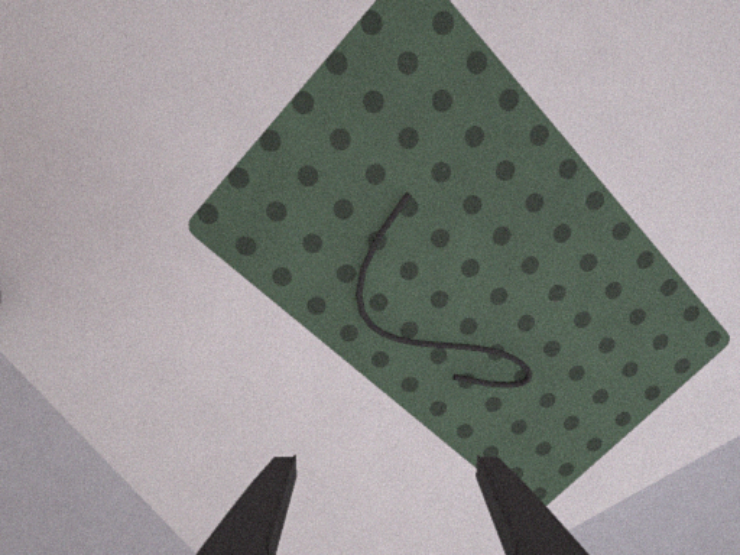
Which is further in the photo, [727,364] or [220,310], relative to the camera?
[727,364]

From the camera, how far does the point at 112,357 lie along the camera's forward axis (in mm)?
366

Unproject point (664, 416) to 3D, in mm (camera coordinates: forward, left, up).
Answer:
(434, -351, -167)

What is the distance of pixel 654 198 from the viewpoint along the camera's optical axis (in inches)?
14.69

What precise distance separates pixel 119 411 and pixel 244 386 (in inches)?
5.18

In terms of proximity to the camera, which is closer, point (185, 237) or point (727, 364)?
point (185, 237)

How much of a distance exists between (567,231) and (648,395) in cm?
22.8

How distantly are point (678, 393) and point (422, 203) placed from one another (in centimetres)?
38.3

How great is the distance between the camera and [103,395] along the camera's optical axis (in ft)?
1.226

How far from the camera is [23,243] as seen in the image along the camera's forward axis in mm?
335

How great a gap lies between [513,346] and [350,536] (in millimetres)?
301

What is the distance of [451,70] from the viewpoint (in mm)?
331

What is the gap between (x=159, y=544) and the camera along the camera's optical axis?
140.8 cm

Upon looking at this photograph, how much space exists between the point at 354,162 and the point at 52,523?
1.852 metres

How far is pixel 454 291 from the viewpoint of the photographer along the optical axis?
0.378 m

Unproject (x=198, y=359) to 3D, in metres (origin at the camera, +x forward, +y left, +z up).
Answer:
(0.373, 0.176, -0.084)

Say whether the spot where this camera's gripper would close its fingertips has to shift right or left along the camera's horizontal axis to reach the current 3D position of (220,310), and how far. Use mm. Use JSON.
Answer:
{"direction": "left", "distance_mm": 156}

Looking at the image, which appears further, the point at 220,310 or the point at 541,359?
the point at 541,359

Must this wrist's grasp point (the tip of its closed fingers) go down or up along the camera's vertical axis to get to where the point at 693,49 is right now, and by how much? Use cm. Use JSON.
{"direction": "up", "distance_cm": 28.4}

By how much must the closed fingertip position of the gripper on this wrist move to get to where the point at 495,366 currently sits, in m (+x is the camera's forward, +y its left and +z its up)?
(0.268, -0.132, -0.029)

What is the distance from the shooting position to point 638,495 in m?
1.539

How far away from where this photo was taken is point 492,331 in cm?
39.2

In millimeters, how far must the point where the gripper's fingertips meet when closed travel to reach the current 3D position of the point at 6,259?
408

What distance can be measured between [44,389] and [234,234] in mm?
253

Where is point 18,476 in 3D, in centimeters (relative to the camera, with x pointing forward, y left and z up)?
(129.9, 125.7, -71.0)
